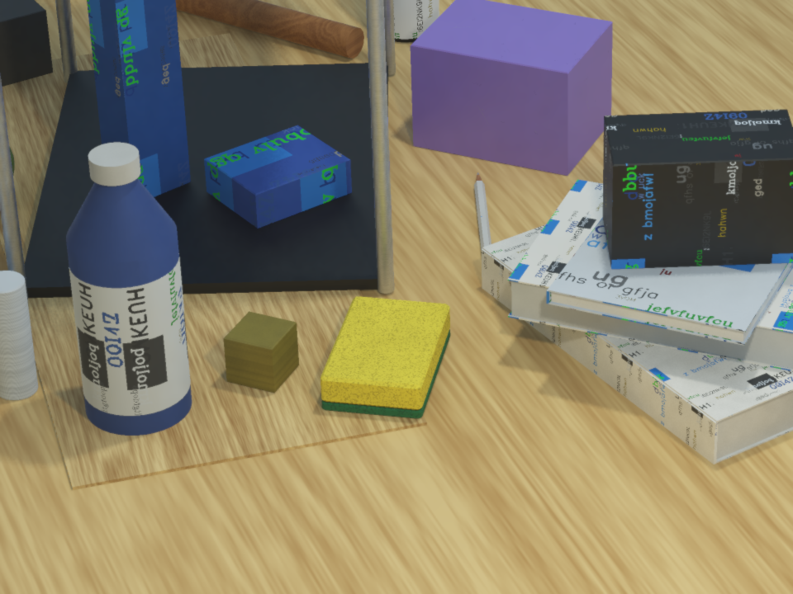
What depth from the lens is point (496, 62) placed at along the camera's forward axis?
1.85 meters

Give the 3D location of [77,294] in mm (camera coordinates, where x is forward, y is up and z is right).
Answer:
(1578, 1, -193)

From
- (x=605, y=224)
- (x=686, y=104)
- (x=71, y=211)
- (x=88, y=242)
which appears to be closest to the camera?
(x=88, y=242)

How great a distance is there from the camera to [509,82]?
73.18 inches

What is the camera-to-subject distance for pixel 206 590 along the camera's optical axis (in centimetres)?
148.6

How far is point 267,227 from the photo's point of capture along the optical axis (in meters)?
1.81

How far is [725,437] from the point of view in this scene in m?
1.57

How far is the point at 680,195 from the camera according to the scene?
1605mm

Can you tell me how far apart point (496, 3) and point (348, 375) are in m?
0.42

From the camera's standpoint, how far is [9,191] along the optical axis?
1707 mm

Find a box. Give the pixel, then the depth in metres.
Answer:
(698, 189), 1.603 metres

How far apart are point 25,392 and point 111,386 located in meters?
0.08

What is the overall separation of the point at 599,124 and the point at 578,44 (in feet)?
0.25

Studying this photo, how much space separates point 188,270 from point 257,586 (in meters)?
0.34

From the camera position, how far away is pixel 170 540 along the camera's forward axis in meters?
1.53

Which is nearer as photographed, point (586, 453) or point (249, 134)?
point (586, 453)

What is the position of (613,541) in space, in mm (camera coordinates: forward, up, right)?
(1512, -142, 125)

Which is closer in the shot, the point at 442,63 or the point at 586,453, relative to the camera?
the point at 586,453
